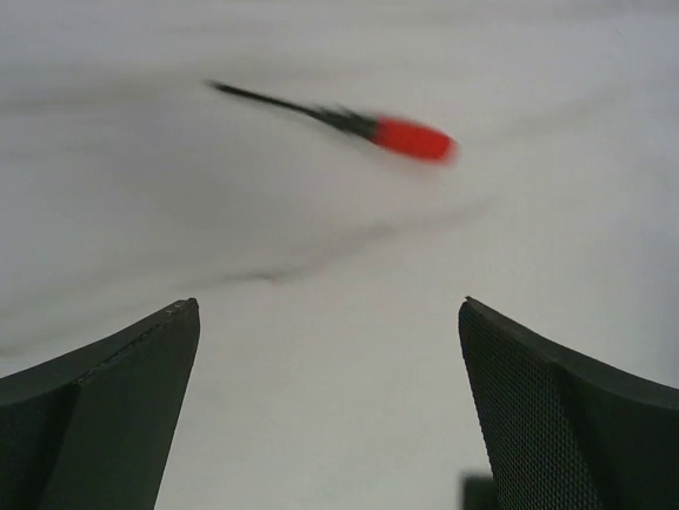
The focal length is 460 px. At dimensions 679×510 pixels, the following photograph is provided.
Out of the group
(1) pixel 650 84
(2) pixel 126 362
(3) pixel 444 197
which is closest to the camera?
(2) pixel 126 362

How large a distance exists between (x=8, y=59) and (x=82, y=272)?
4.75 inches

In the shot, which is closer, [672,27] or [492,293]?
[492,293]

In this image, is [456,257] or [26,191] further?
[456,257]

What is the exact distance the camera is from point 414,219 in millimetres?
321

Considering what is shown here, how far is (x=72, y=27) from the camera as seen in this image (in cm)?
25.2

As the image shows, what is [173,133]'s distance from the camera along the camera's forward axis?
0.865ft

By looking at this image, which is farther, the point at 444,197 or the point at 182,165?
the point at 444,197

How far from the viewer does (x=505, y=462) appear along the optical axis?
0.109 meters

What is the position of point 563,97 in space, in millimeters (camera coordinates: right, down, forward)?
(200, -141, 412)

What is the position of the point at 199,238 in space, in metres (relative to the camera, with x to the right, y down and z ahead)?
(-0.079, -0.009, 0.258)

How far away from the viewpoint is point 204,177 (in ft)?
0.873

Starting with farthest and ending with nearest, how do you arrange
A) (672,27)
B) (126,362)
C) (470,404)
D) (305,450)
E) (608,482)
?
(672,27) → (470,404) → (305,450) → (126,362) → (608,482)

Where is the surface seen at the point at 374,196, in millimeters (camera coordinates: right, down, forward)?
(24, -40, 311)

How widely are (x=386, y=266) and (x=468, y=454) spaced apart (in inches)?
5.26

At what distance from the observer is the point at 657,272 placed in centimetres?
41.9

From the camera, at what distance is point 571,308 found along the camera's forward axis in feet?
1.200

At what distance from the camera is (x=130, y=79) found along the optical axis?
0.259 m

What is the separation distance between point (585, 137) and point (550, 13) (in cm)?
12.2

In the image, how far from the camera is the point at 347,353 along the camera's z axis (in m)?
0.282

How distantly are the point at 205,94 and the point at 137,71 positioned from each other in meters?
0.040

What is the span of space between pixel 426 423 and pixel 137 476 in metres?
0.219

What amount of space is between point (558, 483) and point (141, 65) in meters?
0.283
